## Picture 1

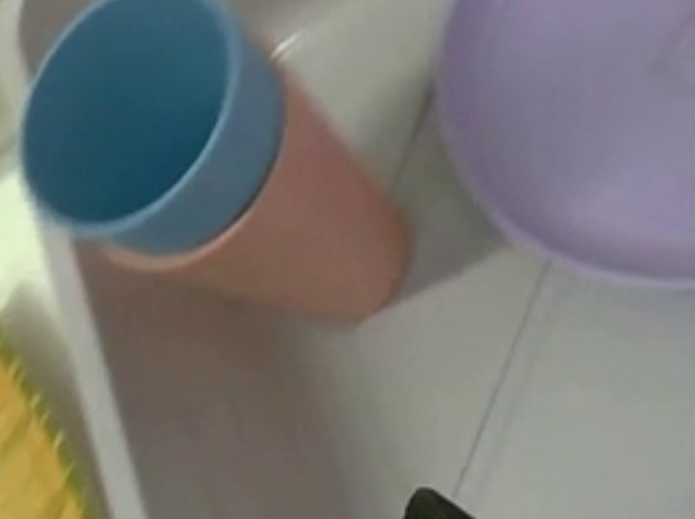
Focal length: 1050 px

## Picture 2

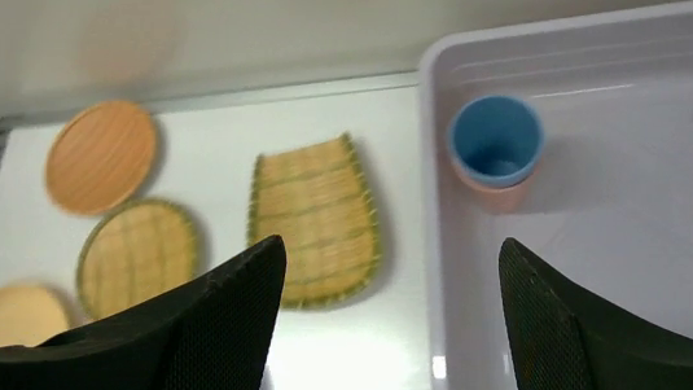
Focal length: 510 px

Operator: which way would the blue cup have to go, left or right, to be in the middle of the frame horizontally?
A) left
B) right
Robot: A
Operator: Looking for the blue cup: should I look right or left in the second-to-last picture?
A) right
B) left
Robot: B
